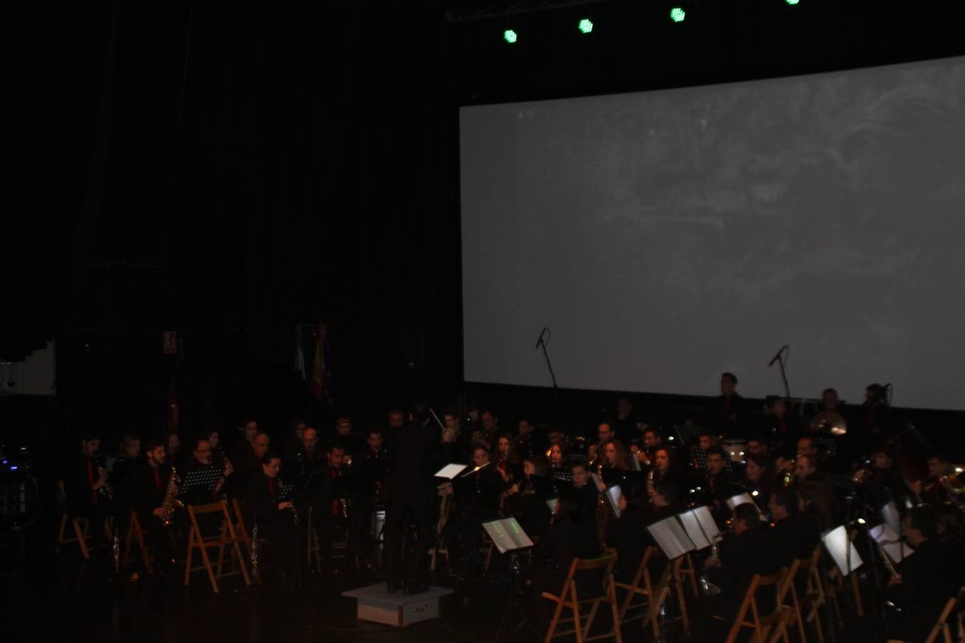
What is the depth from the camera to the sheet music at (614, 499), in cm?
913.3
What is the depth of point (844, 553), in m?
7.60
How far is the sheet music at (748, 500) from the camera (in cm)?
843.0
